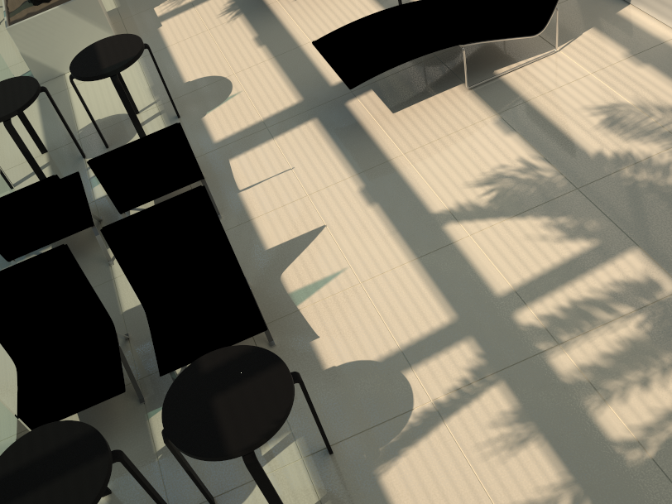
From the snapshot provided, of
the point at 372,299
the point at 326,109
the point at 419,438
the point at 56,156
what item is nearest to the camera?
the point at 419,438

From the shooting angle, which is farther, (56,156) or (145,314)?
(56,156)

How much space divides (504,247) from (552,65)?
2151mm

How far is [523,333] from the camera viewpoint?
4.35 m

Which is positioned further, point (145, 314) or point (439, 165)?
point (439, 165)

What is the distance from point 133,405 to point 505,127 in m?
3.51

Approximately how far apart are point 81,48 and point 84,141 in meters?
1.61

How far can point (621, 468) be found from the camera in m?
3.57

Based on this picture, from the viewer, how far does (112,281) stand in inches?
220

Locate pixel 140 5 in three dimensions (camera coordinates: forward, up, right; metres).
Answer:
(9.29, 2.91, -2.36)

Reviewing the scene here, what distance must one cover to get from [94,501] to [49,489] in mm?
269

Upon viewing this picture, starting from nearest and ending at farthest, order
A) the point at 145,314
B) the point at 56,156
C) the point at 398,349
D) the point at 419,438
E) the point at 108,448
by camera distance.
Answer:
1. the point at 108,448
2. the point at 419,438
3. the point at 398,349
4. the point at 145,314
5. the point at 56,156

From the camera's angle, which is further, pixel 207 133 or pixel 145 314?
pixel 207 133

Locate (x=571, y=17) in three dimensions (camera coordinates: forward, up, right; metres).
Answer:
(6.81, 2.00, 2.05)

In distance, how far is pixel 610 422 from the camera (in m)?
3.78

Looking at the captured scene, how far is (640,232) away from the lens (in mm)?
4746

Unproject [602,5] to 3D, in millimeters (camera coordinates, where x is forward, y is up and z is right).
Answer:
(6835, 2105, 2325)

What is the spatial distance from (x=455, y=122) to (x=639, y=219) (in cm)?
179

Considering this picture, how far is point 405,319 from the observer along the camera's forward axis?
464cm

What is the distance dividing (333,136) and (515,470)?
3514 millimetres

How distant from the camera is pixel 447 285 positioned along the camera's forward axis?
4.78 m

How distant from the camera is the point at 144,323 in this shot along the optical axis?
5166 mm

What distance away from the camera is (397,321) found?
4642 millimetres
